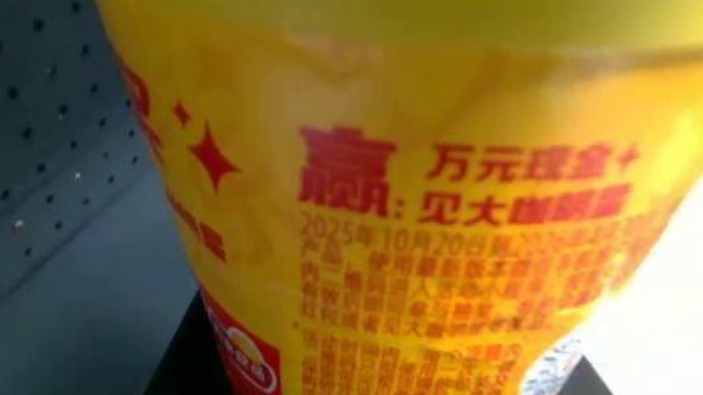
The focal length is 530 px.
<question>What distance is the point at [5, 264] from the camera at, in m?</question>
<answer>The depth is 0.281 meters.</answer>
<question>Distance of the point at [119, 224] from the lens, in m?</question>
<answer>Depth: 0.348 meters.</answer>
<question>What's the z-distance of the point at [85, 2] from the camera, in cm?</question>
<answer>Around 26.5 centimeters.</answer>
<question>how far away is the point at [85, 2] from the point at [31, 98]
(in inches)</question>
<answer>It comes to 2.2 inches.</answer>
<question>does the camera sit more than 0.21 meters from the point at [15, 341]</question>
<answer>yes</answer>
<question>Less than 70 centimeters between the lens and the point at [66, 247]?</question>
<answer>yes</answer>
